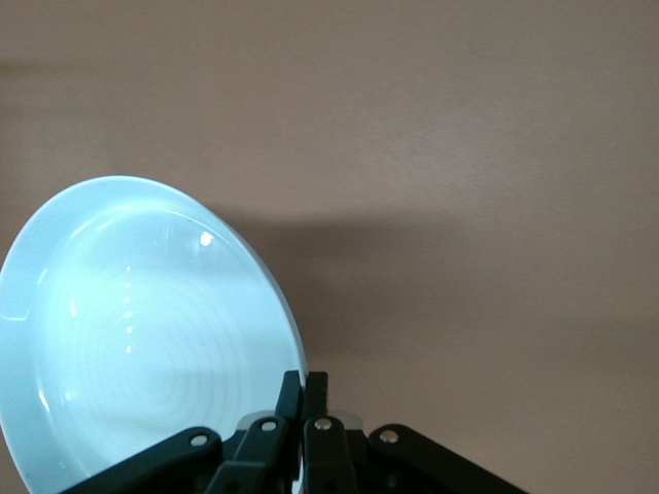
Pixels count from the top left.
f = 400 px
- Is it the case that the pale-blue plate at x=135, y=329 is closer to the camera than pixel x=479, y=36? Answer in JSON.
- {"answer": true}
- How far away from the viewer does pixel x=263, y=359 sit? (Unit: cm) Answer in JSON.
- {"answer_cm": 15.7}
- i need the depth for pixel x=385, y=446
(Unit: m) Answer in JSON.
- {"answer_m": 0.105}
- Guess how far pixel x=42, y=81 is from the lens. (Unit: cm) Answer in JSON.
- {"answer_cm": 31.4}
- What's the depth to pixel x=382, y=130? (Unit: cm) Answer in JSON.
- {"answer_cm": 29.6}
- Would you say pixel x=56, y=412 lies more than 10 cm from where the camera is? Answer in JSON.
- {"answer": true}
